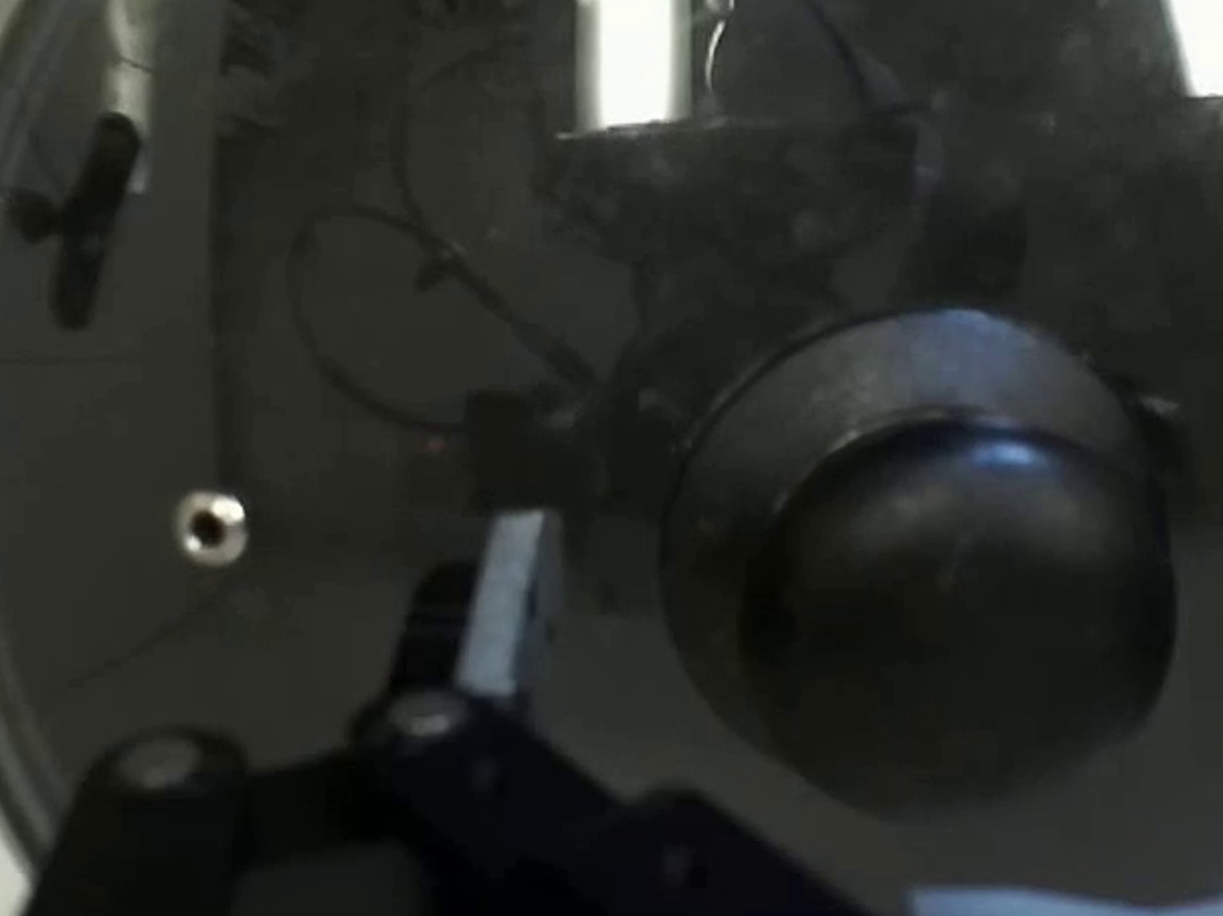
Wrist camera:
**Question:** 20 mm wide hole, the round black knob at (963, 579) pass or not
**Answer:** no

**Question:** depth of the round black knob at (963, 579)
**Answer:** Relative to the camera, the round black knob at (963, 579) sits at a depth of 14.4 cm.

